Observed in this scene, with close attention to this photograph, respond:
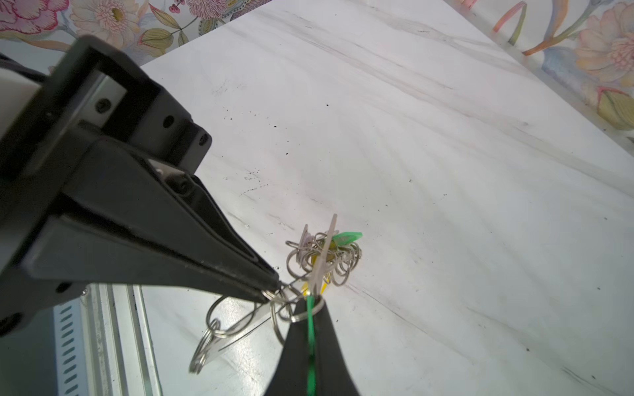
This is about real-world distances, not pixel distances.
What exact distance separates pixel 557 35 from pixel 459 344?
475mm

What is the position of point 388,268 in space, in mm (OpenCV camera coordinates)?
(108, 103, 298)

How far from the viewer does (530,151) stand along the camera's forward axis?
13.02 inches

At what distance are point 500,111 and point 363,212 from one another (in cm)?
27.6

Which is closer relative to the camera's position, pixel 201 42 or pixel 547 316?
pixel 547 316

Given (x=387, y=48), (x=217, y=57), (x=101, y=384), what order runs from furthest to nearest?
(x=217, y=57), (x=387, y=48), (x=101, y=384)

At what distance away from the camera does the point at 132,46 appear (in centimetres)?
50.0

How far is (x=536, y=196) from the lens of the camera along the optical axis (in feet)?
1.01

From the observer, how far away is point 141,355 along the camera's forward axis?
0.29m

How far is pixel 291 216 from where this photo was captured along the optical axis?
1.104 ft

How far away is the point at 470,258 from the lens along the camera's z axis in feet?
0.96

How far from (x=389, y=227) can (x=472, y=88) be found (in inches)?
10.81

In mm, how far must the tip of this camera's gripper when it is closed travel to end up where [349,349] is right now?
231

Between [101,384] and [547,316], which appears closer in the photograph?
[547,316]

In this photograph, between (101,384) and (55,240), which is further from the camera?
(101,384)

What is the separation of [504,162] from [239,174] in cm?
40.8

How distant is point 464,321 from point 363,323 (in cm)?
12.2

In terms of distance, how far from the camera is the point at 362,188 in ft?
1.11

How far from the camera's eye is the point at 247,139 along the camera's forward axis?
1.280 feet

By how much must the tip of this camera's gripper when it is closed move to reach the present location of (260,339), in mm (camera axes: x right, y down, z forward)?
(-61, 134, 192)

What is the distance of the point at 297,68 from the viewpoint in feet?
1.42

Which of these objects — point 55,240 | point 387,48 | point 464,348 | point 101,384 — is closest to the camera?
point 55,240

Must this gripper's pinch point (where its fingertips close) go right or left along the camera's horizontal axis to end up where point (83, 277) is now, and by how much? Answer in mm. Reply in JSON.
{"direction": "left", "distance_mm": 72}

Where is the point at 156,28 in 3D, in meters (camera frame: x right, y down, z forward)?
(-0.342, -0.333, 0.497)

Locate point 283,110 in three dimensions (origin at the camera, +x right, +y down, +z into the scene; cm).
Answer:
(-4.6, -13.1, 40.4)

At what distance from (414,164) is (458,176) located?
0.06 m

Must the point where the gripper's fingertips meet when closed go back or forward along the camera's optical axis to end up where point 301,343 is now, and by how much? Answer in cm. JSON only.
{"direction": "back", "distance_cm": 2.5}
